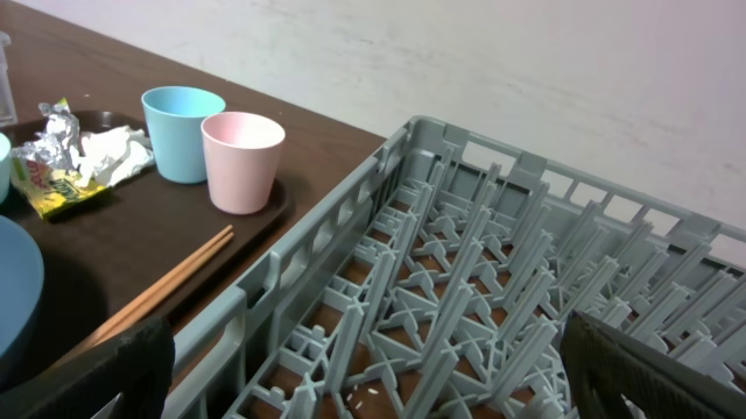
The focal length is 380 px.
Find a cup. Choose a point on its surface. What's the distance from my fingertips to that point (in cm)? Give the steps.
Where the fingertips would meet: pixel (368, 346), depth ≈ 9.5 cm
Cup: pixel (175, 120), depth ≈ 34.1 cm
Ahead = object depth - fingertip depth = 34.1 - 9.5 = 24.6 cm
Right of the fingertips ≈ -17.5 cm
Down from the fingertips ≈ -11.4 cm
Straight-line distance = √(ahead² + right² + down²) = √(24.6² + (-17.5)² + (-11.4)²) = 32.3 cm
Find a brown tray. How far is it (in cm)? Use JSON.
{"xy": [114, 242], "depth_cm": 31.5}
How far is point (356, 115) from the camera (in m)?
0.638
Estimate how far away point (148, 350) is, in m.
0.079
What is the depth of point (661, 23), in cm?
44.5
